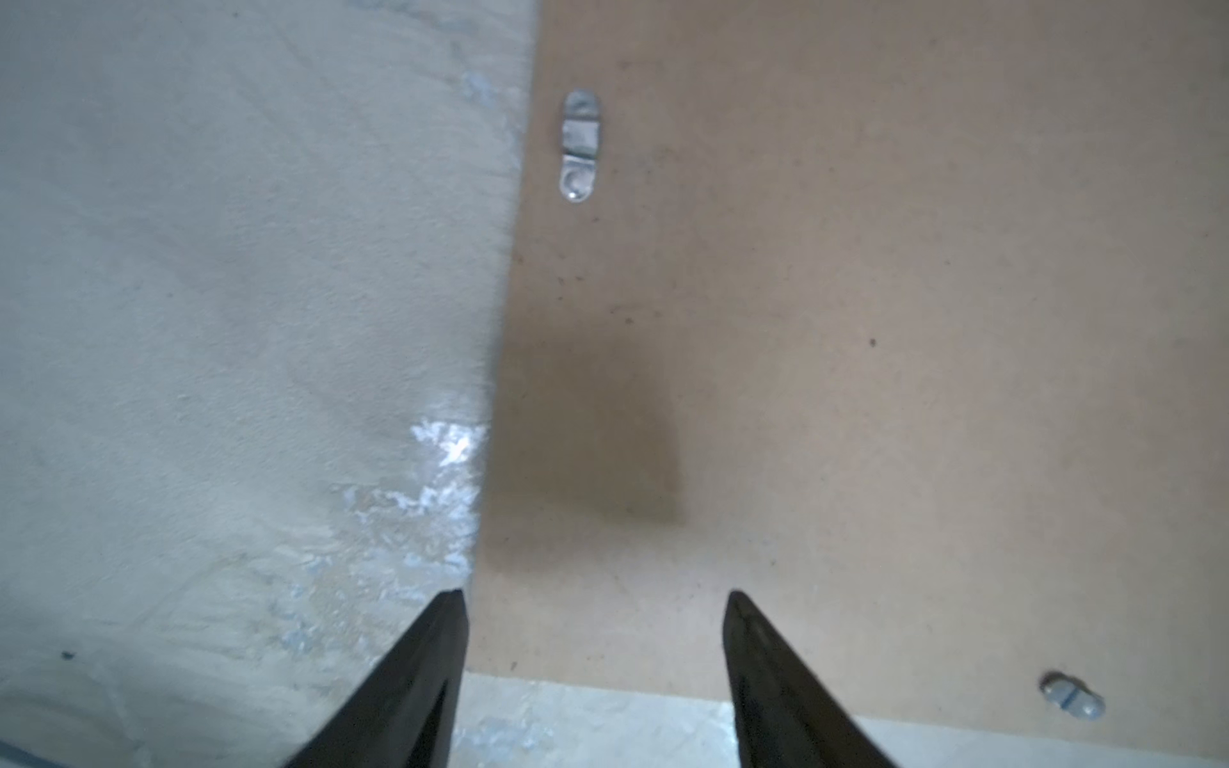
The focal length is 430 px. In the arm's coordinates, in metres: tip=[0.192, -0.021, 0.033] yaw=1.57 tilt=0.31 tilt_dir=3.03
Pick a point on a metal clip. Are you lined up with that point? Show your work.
Metal clip: at (582, 110)
Going straight down, the gripper lands at: (584, 551)
Error right in the image ≈ 0.000 m
Error up in the image ≈ 0.105 m
Image right, in the arm's axes = (cos(yaw), sin(yaw)) = (cos(1.57), sin(1.57)) = (0.001, 1.000)
Image up, in the arm's axes = (-sin(yaw), cos(yaw)) = (-1.000, 0.001)
Move = error right × image right + error up × image up = 0.000 × (0.001, 1.000) + 0.105 × (-1.000, 0.001) = (-0.105, 0.000) m
Goal = tip + move = (0.192, -0.021) + (-0.105, 0.000) = (0.087, -0.021) m
Length of the move = √((-0.105)² + 0.000²) = 0.105 m
Lined up (within 0.02 m)? 0.105 ≥ 0.02, so no
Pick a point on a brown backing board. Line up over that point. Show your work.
Brown backing board: at (864, 369)
Going straight down, the gripper lands at: (584, 551)
Error right in the image ≈ 0.072 m
Error up in the image ≈ 0.048 m
Image right, in the arm's axes = (cos(yaw), sin(yaw)) = (cos(1.57), sin(1.57)) = (0.001, 1.000)
Image up, in the arm's axes = (-sin(yaw), cos(yaw)) = (-1.000, 0.001)
Move = error right × image right + error up × image up = 0.072 × (0.001, 1.000) + 0.048 × (-1.000, 0.001) = (-0.048, 0.072) m
Goal = tip + move = (0.192, -0.021) + (-0.048, 0.072) = (0.144, 0.051) m
Length of the move = √((-0.048)² + 0.072²) = 0.087 m
Lined up to begin with (within 0.02 m)? 0.087 ≥ 0.02, so no
